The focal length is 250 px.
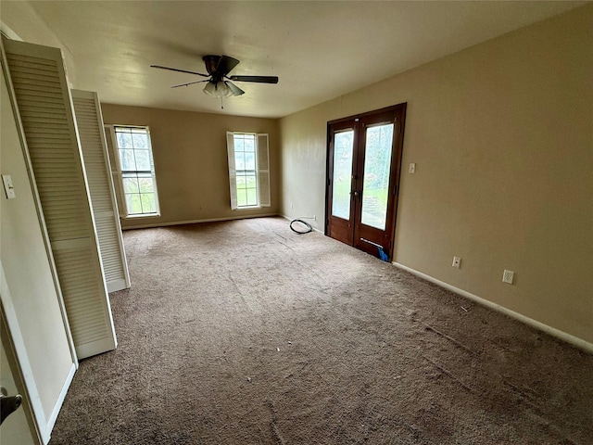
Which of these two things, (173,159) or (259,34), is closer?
(259,34)

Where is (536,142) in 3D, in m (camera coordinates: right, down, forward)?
(1.91, -0.64, 1.98)

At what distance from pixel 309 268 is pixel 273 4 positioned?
8.83ft

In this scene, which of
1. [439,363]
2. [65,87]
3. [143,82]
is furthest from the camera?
[143,82]

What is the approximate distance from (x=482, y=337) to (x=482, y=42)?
8.36 ft

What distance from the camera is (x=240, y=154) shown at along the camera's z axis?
6090 mm

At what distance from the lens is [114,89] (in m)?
3.74

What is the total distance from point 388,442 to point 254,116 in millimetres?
6029

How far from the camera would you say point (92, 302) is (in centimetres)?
174

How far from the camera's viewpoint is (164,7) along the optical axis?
179cm

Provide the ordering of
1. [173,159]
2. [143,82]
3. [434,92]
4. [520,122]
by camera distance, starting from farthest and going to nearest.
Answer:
[173,159] → [143,82] → [434,92] → [520,122]

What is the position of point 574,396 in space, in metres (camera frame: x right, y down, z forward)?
(1.67, 1.04, 1.49)

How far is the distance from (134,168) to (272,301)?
4463 mm

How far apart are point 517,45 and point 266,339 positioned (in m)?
3.11

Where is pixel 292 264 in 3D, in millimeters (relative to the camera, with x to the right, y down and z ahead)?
(-58, 585, 3449)

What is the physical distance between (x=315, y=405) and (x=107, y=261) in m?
2.51

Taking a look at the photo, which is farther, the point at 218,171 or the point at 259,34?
the point at 218,171

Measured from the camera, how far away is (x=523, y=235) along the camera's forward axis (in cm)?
213

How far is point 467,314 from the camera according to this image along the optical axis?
2.29 meters

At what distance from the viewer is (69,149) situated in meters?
1.52

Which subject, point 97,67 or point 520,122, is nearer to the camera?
point 520,122

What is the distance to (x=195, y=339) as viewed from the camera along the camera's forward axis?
1.97 meters

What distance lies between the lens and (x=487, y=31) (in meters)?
2.05
